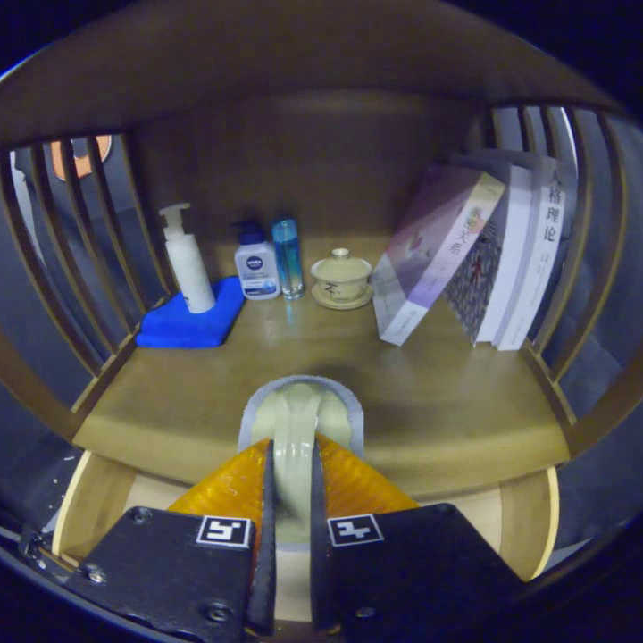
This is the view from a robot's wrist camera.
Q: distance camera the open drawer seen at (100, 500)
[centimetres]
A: The open drawer seen at (100, 500) sits 21.8 centimetres from the camera.
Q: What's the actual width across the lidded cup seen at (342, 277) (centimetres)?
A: Edge to edge, the lidded cup seen at (342, 277) spans 7.2 centimetres.
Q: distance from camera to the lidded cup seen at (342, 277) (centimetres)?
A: From where the picture was taken, the lidded cup seen at (342, 277) is about 35.9 centimetres away.
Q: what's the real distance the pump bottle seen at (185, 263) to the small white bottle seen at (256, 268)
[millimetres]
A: From the pump bottle seen at (185, 263) to the small white bottle seen at (256, 268) it is 103 millimetres.
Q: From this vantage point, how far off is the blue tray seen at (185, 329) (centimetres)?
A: Measured from the camera, the blue tray seen at (185, 329) is 36.3 centimetres away.
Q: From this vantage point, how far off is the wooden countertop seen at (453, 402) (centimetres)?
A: The distance from the camera to the wooden countertop seen at (453, 402) is 24.2 centimetres.
